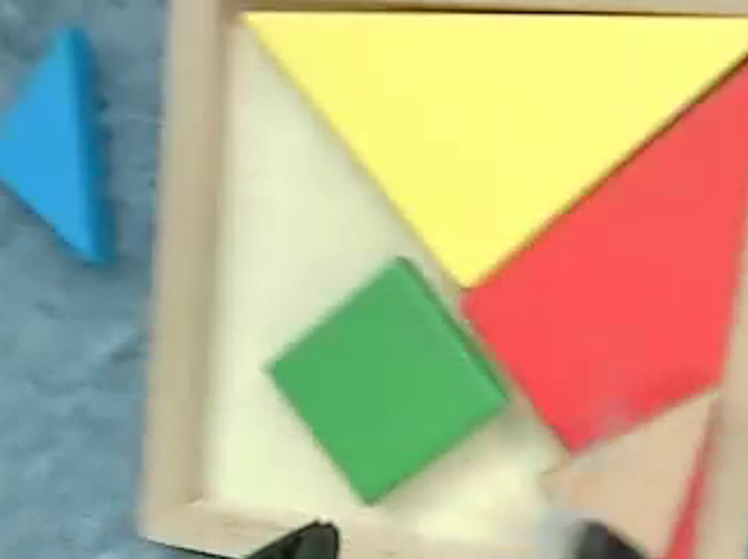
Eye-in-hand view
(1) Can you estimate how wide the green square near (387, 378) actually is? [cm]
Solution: approx. 3.7 centimeters
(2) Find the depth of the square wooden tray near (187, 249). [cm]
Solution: approx. 20.8 centimeters
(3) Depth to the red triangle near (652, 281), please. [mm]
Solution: approx. 183 millimeters
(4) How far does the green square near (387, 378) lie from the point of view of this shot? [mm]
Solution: approx. 197 millimeters
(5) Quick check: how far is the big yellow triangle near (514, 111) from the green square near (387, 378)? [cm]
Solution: approx. 5.4 centimeters
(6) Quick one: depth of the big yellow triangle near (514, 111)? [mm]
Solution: approx. 184 millimeters
